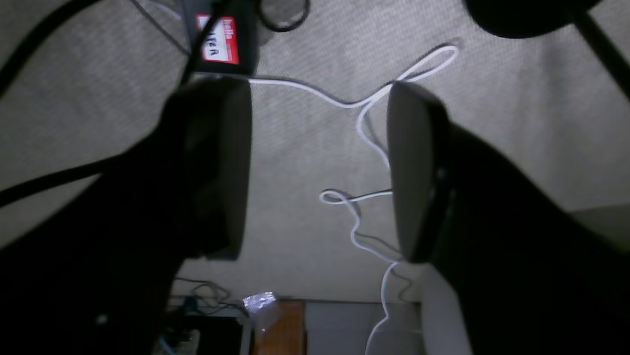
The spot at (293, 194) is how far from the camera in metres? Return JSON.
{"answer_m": 1.02}
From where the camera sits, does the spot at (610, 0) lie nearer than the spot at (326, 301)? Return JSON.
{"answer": true}
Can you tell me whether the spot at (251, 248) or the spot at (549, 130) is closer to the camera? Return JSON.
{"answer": "spot at (549, 130)"}
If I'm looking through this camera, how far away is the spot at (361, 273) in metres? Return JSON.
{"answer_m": 1.37}
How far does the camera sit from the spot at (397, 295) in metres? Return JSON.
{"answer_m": 1.49}
